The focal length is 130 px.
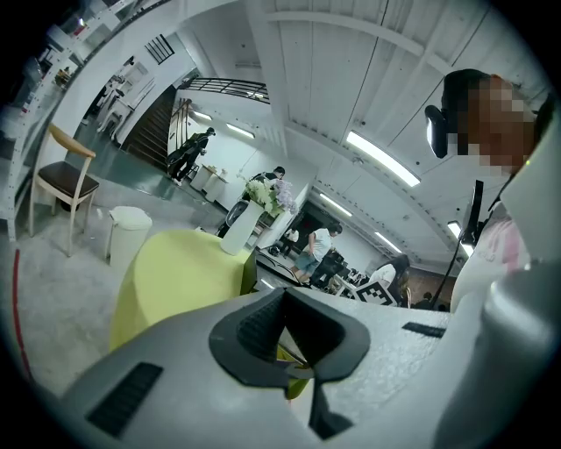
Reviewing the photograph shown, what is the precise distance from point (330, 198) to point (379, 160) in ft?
8.58

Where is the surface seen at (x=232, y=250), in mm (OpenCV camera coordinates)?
(-204, 108, 522)

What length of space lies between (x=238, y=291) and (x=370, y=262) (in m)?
5.17

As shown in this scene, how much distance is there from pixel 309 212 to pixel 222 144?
406.1cm

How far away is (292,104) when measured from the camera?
2.08 m

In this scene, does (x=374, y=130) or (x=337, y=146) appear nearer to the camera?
(x=374, y=130)

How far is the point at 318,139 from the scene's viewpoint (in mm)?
2393

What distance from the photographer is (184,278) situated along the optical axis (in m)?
0.25

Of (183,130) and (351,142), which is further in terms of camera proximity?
(183,130)

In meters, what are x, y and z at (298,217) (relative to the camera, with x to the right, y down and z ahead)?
(0.615, -0.274, 5.030)

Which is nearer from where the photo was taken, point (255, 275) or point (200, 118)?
point (255, 275)

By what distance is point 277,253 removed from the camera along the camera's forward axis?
4.40 meters

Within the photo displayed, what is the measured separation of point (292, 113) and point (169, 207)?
2.90 meters

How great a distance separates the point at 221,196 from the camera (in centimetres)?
382.6

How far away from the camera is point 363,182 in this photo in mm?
2860

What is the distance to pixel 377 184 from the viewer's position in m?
2.54

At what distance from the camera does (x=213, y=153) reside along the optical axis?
3980 mm

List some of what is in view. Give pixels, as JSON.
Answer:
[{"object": "wooden chair", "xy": [65, 181]}, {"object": "white bin", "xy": [126, 232]}]
